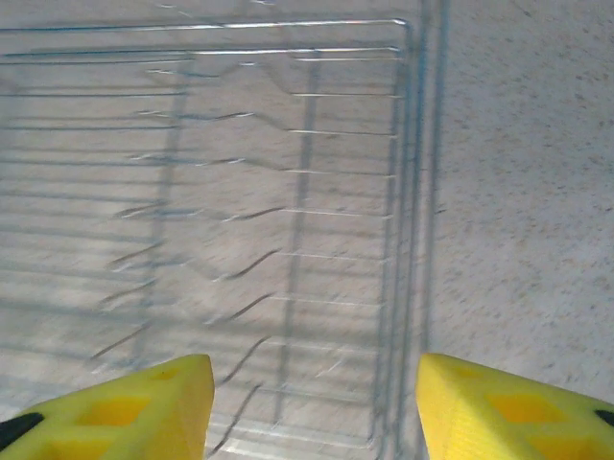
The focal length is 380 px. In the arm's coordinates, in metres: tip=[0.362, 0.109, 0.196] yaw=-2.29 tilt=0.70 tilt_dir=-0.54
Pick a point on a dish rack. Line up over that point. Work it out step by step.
Dish rack: at (218, 182)
Spot straight below the gripper: (353, 337)
Offset right in the picture ~ -0.107 m
Offset up in the picture ~ 0.125 m
Picture right, in the arm's axes = (cos(yaw), sin(yaw)) = (cos(-2.29), sin(-2.29)) = (-0.659, -0.752)
Picture up, in the arm's axes = (-sin(yaw), cos(yaw)) = (0.752, -0.659)
Move = offset right * picture right + offset up * picture up = -0.107 * (-0.659, -0.752) + 0.125 * (0.752, -0.659) = (0.165, -0.002) m
Target = tip + move = (0.362, 0.109) + (0.165, -0.002) = (0.527, 0.107) m
Distance to move = sqrt(0.165**2 + (-0.002)**2) = 0.165 m
Lined up already (within 0.02 m)? 0.165 >= 0.02, so no
